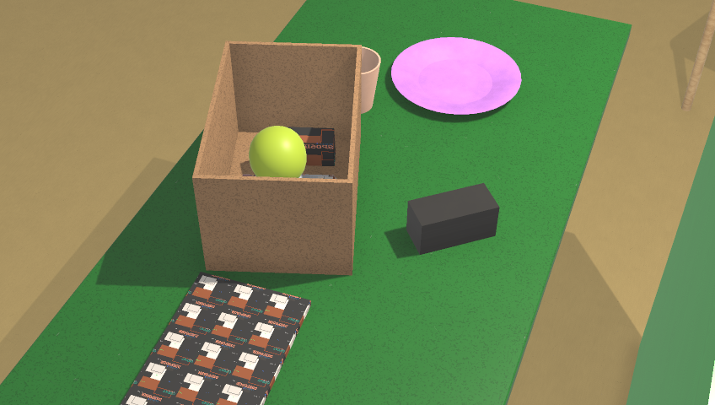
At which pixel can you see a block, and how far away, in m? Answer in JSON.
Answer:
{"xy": [452, 218], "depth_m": 1.328}

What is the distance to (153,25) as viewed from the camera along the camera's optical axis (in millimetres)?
3301

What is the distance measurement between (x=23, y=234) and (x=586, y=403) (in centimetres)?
149.7

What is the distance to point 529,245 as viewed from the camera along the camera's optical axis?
4.497 ft

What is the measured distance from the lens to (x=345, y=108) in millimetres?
1502

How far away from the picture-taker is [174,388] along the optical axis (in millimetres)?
1179

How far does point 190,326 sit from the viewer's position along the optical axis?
124.8 centimetres

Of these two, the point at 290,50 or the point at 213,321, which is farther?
the point at 290,50

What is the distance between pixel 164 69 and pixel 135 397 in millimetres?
2088

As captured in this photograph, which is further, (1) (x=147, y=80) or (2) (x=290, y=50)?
(1) (x=147, y=80)

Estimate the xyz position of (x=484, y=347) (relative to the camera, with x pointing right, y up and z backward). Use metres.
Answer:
(0.161, -0.184, -1.240)

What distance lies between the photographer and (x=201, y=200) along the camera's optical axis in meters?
1.24

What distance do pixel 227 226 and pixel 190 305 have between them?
0.11 meters

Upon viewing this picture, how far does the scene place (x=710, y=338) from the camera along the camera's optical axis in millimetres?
964

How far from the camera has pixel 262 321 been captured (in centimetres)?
125.5

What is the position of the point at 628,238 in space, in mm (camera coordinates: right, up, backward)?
(718, -95, -2583)

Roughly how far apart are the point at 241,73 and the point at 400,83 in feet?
0.95

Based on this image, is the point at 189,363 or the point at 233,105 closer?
the point at 189,363
